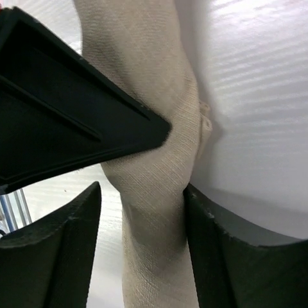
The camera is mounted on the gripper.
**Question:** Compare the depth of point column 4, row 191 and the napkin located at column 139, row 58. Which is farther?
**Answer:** napkin located at column 139, row 58

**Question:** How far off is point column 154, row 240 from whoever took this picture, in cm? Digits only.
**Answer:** 13.6

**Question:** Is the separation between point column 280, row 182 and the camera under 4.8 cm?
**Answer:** no

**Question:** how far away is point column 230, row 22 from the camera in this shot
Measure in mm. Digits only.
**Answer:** 113

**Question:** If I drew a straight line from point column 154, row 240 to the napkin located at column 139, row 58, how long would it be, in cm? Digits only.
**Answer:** 9.4

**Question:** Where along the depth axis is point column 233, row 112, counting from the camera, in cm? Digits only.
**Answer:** 12.3

